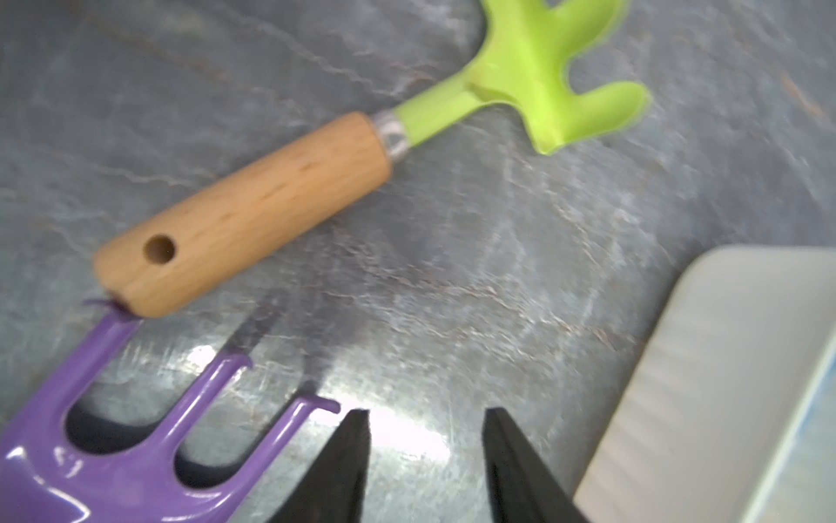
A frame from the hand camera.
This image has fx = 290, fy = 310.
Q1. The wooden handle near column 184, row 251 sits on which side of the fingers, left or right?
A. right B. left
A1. B

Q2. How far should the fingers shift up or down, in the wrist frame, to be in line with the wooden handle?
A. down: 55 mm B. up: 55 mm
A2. B

